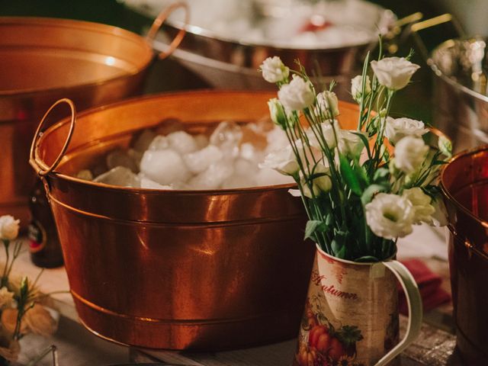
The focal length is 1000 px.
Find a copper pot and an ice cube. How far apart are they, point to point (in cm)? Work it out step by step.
Copper pot: pixel (175, 235), depth ~ 124.5 cm
Ice cube: pixel (164, 166), depth ~ 145.6 cm
Difference across the image ~ 9.5 cm
Depth difference = 145.6 - 124.5 = 21.1 cm
Total distance = sqrt(difference across the image**2 + depth difference**2) = sqrt(9.5**2 + 21.1**2) = 23.1 cm
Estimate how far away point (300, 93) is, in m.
1.05
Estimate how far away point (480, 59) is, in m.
1.76
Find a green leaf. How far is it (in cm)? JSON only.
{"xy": [349, 175], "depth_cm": 110.2}
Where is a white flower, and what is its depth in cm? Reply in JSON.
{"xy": [394, 72], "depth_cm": 105.6}
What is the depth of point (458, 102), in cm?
154.0
